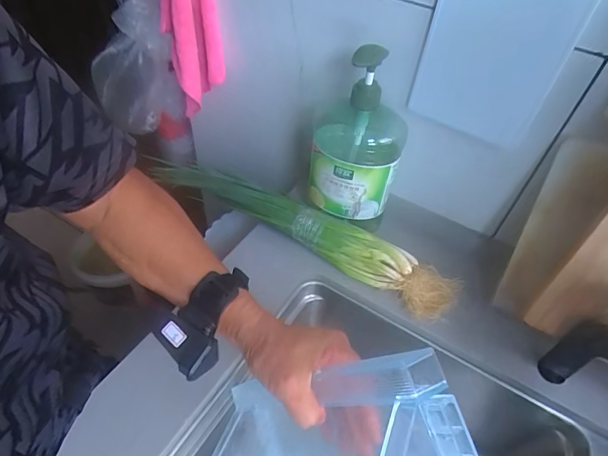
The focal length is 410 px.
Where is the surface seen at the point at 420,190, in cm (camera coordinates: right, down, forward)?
(20.0, -6.5, 69.6)

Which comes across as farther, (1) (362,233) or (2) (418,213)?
(2) (418,213)

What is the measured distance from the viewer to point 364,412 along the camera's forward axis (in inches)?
13.51

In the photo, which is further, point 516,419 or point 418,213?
point 418,213

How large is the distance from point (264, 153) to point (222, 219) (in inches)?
6.54

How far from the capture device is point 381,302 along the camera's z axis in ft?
1.833

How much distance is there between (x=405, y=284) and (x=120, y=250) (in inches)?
13.86

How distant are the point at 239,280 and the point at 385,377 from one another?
18.2cm

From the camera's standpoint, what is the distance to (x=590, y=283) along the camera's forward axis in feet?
1.421

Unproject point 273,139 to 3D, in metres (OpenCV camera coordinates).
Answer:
(-0.059, -0.171, 0.784)

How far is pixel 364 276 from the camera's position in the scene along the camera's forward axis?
1.859ft

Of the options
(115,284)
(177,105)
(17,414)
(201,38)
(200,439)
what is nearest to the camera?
(17,414)

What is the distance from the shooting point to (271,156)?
80.8 cm

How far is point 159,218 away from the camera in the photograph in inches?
15.88

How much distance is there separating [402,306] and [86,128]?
423mm

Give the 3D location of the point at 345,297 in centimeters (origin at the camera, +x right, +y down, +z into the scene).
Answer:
(6.0, 9.9, 57.9)

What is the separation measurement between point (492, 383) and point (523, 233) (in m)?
0.200

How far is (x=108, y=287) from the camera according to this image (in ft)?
4.798

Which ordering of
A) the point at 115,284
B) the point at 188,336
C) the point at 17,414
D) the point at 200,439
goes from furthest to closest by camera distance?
the point at 115,284 > the point at 200,439 > the point at 188,336 > the point at 17,414

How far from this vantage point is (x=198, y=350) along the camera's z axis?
1.211ft

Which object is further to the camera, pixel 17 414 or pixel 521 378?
pixel 521 378

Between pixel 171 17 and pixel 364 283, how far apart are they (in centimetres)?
50.4

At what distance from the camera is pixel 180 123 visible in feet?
2.898
